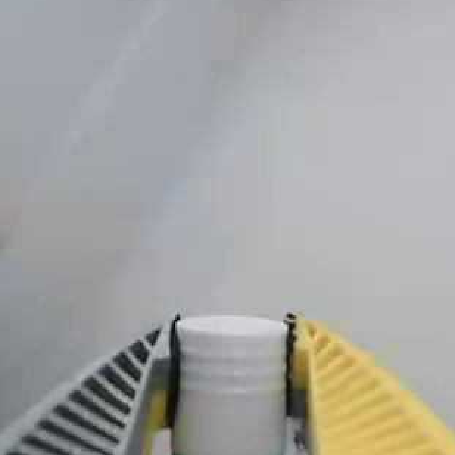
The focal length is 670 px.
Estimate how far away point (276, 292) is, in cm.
123.5
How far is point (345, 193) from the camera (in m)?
1.230
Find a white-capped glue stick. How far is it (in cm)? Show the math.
Pixel: (230, 427)
Edge pixels: (178, 411), (285, 414)
Apparent size = √((285 - 178)² + (414 - 411)²) = 107 px
Physical size ≈ 2.2 cm
Depth = focal length · physical size / apparent size = 670 · 2.2 / 107 = 13.8 cm
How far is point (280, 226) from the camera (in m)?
1.324
